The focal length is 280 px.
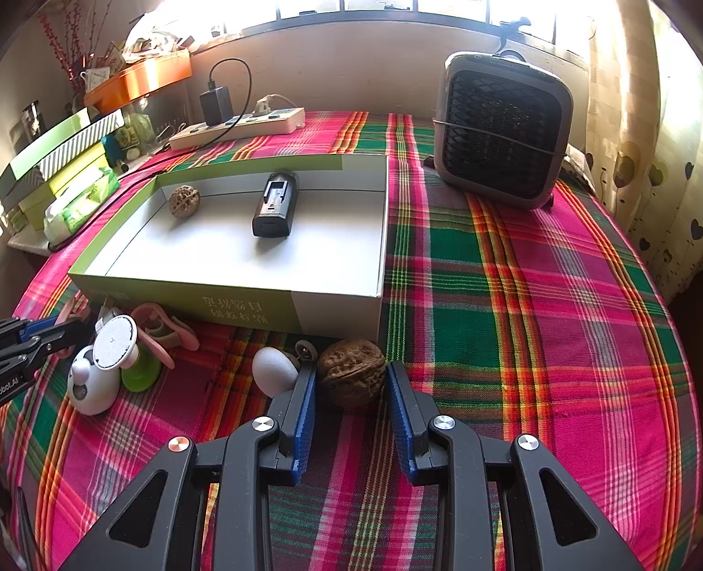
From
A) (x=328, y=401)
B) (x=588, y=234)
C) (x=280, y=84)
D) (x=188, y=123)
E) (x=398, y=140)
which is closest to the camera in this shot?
(x=328, y=401)

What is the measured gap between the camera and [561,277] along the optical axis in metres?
0.167

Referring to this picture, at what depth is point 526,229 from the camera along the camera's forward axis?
0.203 metres

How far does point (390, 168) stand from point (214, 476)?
28.2cm

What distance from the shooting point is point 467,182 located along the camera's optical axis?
0.225m

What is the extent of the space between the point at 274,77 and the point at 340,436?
2.132 feet

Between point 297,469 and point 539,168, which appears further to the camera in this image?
point 539,168

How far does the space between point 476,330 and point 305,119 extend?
0.452m

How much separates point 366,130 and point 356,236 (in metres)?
0.261

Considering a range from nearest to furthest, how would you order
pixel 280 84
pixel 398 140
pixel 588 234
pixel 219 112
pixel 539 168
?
pixel 539 168
pixel 588 234
pixel 398 140
pixel 219 112
pixel 280 84

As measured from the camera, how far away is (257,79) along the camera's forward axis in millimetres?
475

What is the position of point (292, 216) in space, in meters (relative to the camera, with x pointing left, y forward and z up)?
(0.044, 0.206, 0.052)

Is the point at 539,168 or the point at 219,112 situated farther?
the point at 219,112

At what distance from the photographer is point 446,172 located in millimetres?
230

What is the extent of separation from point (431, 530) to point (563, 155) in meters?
0.262

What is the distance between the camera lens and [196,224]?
21.8 centimetres

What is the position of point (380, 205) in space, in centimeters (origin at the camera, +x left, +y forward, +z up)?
(-2.3, 21.7, 6.3)

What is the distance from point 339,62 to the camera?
435 mm

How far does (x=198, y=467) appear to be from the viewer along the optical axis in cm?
5.9

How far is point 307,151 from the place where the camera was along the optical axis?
312 millimetres

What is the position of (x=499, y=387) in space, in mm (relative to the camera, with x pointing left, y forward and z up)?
(-73, 119, -49)

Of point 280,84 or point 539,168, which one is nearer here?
point 539,168
